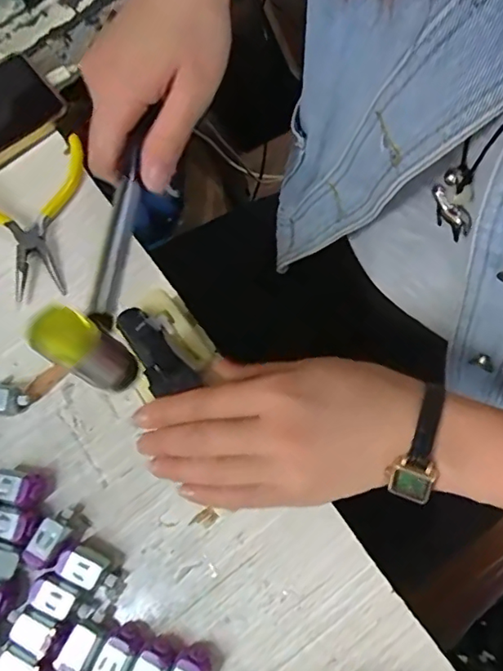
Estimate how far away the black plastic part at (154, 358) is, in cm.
30.9
